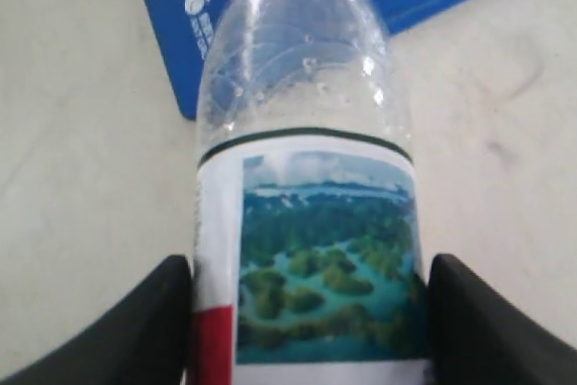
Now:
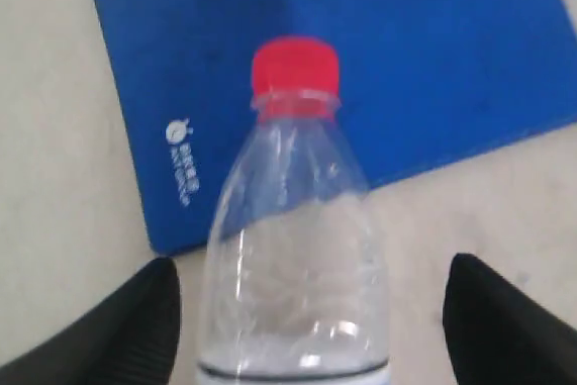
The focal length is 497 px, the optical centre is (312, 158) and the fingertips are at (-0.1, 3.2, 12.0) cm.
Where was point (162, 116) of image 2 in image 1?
out of view
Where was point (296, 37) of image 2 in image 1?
out of view
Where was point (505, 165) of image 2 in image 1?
out of view
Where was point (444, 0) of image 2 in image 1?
out of view
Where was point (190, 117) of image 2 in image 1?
out of view
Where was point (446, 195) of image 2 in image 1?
[494, 17]
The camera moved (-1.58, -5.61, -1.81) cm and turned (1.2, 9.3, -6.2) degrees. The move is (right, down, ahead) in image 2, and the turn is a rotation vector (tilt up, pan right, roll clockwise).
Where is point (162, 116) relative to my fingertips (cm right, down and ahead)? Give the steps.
Match in image 1: out of view, so can't triangulate
Estimated depth ≈ 22.1 cm
Right of the camera = (x − centre x) × depth / focal length = (162 − 312) × 22.1 / 497 = -6.7 cm
Down from the camera = (y − centre y) × depth / focal length = (116 − 158) × 22.1 / 497 = -1.9 cm
Offset = (right, down, depth) − fingertips = (-6.7, -1.9, 22.1) − (-0.1, 3.2, 12.0) = (-6.6, -5.1, 10.1) cm
Is that point where the fingertips would close? no
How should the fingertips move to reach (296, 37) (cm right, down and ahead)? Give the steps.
Match in image 1: out of view, so can't triangulate
Estimated depth ≈ 21.5 cm
Right of the camera = (x − centre x) × depth / focal length = (296 − 312) × 21.5 / 497 = -0.7 cm
Down from the camera = (y − centre y) × depth / focal length = (37 − 158) × 21.5 / 497 = -5.2 cm
Offset = (right, down, depth) − fingertips = (-0.7, -5.2, 21.5) − (-0.1, 3.2, 12.0) = (-0.6, -8.4, 9.5) cm
Is that point where the fingertips would close? no
